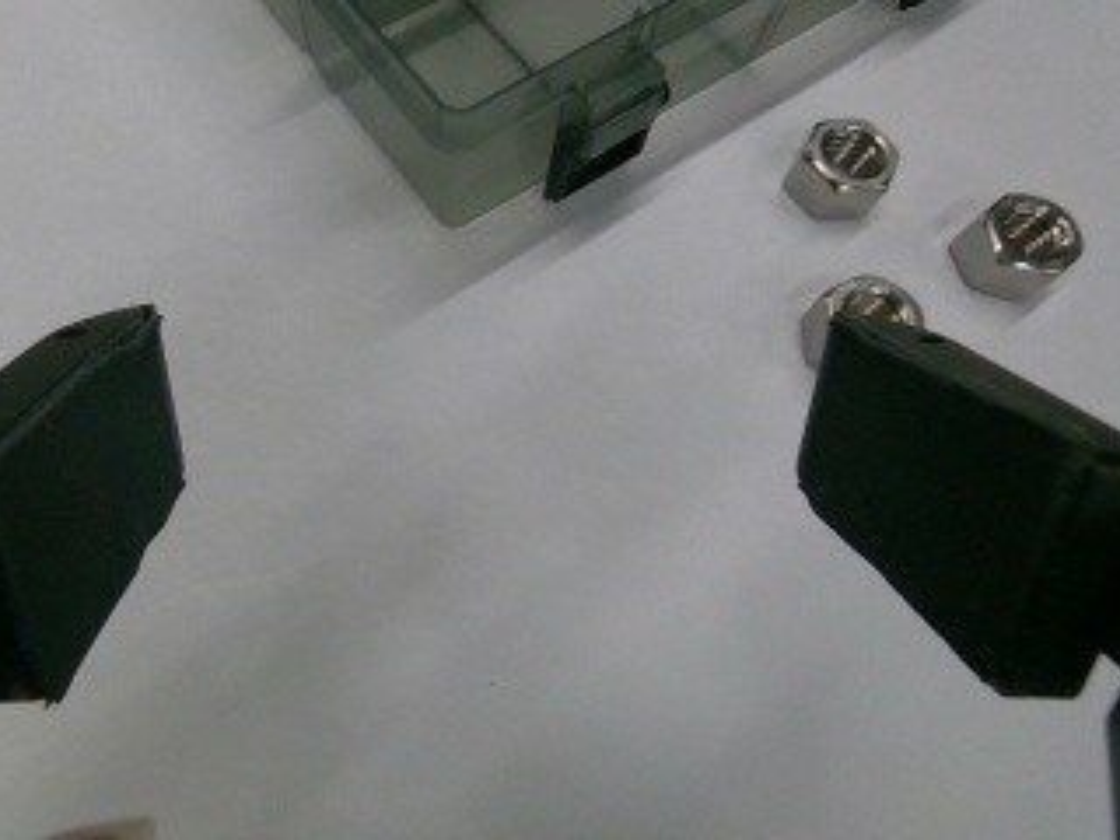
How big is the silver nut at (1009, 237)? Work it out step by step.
Physical span ≈ 2.2 cm
Endpoints: (987, 210), (1049, 286)
Span in pixels = √((1049 - 987)² + (286 - 210)²) = 98 px
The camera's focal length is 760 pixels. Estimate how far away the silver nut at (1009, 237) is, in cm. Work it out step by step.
Depth = focal length · physical span / span in pixels = 760 · 2.2 / 98 = 17.1 cm
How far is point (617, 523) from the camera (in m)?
0.15
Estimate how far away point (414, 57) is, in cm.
19.9
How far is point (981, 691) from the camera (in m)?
0.14
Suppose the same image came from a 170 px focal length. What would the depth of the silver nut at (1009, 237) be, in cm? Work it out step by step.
Depth = focal length · physical span / span in pixels = 170 · 2.2 / 98 = 3.8 cm
